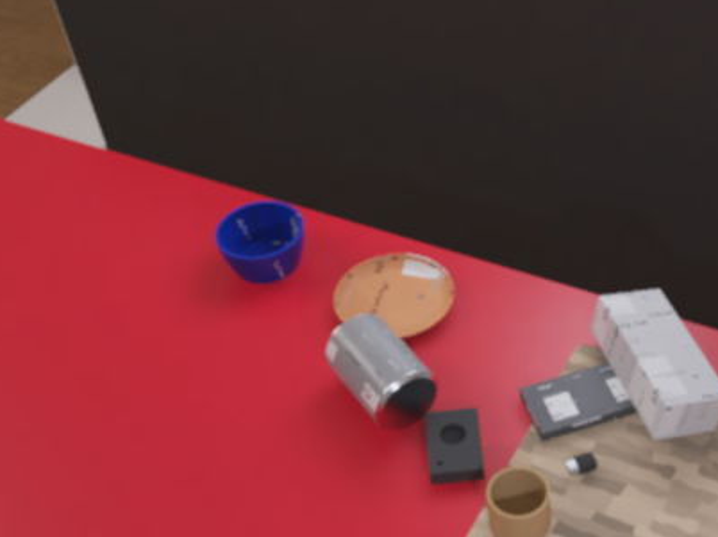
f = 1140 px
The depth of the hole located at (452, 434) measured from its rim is 0.010 metres.
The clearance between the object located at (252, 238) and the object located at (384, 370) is 0.160 metres.
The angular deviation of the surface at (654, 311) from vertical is 78°.
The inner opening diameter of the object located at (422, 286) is 0.132 metres.
